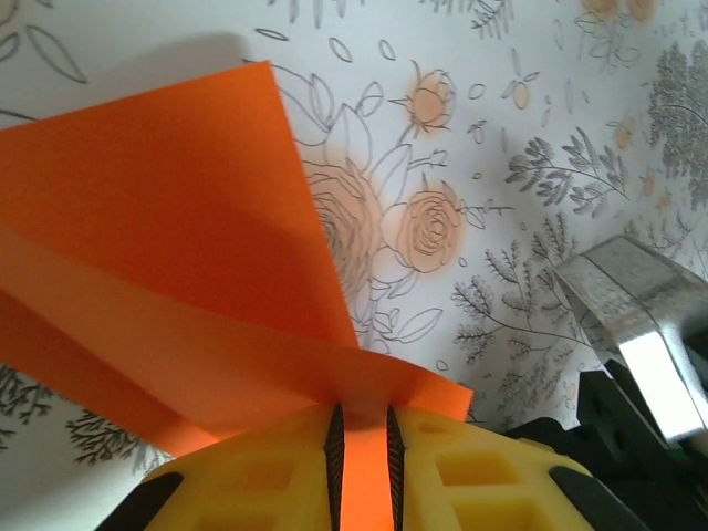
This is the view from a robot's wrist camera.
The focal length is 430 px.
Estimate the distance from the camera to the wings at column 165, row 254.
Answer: approximately 9.1cm
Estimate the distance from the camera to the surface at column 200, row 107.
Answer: approximately 8.9cm
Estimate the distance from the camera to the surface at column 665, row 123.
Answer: approximately 24.2cm
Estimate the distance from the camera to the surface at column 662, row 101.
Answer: approximately 23.4cm
